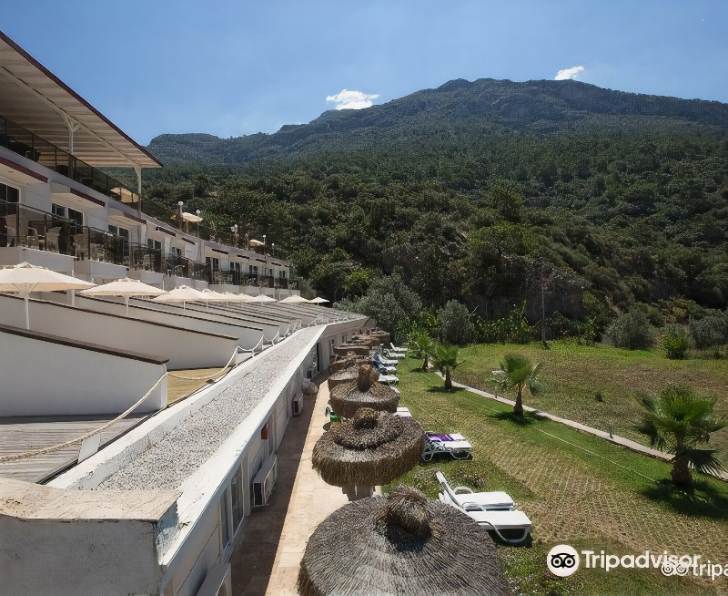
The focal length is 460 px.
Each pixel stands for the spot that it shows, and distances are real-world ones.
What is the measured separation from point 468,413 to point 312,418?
22.3 feet

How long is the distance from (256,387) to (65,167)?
11.7 m

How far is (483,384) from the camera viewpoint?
25.8 meters

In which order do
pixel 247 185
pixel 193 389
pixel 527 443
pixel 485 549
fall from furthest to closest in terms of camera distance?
pixel 247 185 → pixel 527 443 → pixel 193 389 → pixel 485 549

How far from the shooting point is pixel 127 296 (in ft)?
38.4

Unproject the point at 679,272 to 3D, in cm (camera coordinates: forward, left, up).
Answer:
(6091, -4182, 344)

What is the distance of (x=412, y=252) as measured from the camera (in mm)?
58156

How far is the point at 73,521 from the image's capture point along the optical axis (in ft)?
8.59

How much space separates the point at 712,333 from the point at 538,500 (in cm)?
3902

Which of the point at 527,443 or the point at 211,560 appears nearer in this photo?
the point at 211,560

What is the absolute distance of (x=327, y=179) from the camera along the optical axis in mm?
77125

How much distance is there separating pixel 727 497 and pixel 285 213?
183 feet

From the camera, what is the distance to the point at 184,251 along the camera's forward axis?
88.2ft

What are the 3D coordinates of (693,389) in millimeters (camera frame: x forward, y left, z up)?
(24875, -17869, -4954)

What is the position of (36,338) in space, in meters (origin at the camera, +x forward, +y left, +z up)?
(5.93, 4.23, -0.52)

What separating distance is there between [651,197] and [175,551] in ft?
292

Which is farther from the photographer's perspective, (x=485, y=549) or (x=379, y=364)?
(x=379, y=364)

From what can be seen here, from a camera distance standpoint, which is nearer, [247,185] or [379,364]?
[379,364]

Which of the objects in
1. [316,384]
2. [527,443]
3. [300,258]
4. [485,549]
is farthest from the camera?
[300,258]

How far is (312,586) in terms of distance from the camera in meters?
5.15

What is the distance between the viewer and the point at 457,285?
185 ft

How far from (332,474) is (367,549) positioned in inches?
125

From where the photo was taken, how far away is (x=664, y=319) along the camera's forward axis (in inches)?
2249
